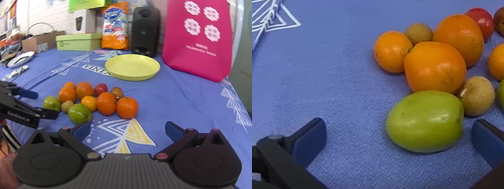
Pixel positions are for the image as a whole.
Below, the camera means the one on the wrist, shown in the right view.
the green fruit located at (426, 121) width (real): 1.7 inches.
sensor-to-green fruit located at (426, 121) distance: 5.3 inches.
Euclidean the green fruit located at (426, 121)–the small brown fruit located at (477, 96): 1.6 inches.
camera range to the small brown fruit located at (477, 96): 6.0 inches.
